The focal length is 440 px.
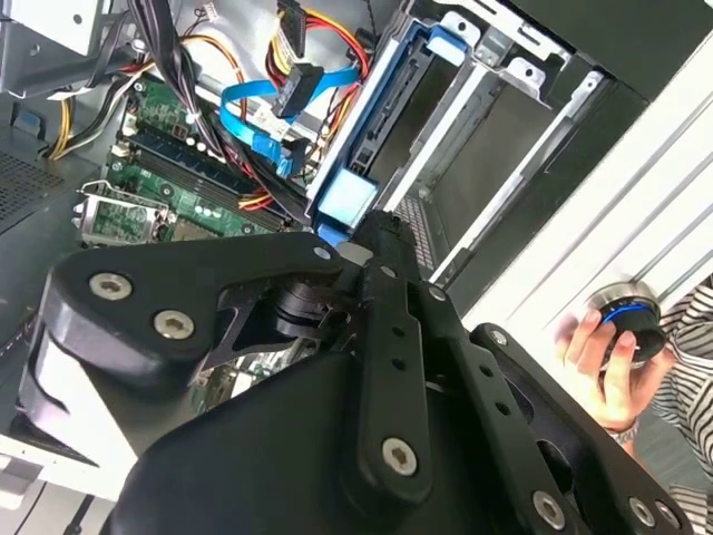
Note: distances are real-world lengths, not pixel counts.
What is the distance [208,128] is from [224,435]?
0.873ft

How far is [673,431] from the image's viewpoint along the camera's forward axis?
6.067ft

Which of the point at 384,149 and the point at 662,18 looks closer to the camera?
the point at 662,18

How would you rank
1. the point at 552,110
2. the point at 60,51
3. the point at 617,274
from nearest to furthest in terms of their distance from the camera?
the point at 552,110 → the point at 60,51 → the point at 617,274

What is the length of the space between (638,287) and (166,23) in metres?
0.451

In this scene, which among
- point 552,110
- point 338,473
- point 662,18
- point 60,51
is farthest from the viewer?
point 60,51

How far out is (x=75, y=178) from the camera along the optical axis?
1.148ft

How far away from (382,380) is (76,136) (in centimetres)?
37.1

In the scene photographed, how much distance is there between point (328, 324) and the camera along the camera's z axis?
0.109 meters

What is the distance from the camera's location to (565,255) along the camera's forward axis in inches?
16.61

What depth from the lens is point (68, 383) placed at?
0.066m

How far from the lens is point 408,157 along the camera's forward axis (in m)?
0.218

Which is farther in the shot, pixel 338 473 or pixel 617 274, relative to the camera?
pixel 617 274

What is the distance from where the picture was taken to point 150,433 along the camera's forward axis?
0.213 feet

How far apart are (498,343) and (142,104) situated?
0.336 metres

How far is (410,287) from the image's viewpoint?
125mm

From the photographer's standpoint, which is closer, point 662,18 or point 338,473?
point 338,473

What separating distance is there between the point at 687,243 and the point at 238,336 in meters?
0.460

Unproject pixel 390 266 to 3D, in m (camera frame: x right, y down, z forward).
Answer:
(0.010, 0.000, 0.125)

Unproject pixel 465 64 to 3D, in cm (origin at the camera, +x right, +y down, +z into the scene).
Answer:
(4.9, -8.9, 19.5)

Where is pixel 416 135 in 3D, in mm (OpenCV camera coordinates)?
(30, -63, 213)

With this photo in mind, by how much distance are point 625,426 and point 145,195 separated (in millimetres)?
528

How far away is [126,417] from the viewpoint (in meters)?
0.064
